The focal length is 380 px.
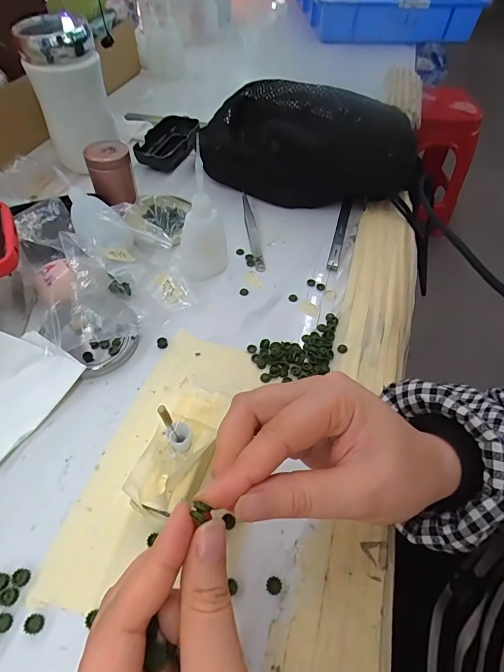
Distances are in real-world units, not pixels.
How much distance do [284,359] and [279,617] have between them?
0.170 m

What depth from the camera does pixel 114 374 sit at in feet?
0.984

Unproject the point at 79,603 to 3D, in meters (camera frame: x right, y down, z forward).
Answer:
(-0.096, 0.149, 0.210)

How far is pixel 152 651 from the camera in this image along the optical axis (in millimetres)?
149

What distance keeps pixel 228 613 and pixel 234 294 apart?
0.862 ft

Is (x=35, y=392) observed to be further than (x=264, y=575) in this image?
Yes

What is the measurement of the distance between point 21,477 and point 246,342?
187 mm

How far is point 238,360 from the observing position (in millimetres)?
314

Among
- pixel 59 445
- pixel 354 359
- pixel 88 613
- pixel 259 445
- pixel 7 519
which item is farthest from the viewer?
pixel 354 359

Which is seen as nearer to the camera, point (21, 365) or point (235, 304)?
point (21, 365)

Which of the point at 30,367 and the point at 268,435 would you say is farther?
the point at 30,367

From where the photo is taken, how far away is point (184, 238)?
1.104 feet

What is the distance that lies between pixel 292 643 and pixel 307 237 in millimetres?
348

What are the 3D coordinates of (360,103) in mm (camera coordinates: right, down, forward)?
(106, -228, 370)

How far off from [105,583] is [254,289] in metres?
0.253

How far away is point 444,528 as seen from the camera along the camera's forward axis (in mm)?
219

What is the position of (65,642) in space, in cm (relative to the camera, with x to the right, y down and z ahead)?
(-9.9, 16.3, 20.1)

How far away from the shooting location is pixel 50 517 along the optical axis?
0.774 feet

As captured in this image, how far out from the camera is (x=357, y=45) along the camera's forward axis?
0.863 m

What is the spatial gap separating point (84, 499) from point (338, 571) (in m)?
0.164

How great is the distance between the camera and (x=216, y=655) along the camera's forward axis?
0.130 metres

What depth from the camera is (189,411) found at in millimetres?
247

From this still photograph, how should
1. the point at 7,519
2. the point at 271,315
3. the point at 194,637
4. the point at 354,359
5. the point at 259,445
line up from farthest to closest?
1. the point at 271,315
2. the point at 354,359
3. the point at 7,519
4. the point at 259,445
5. the point at 194,637
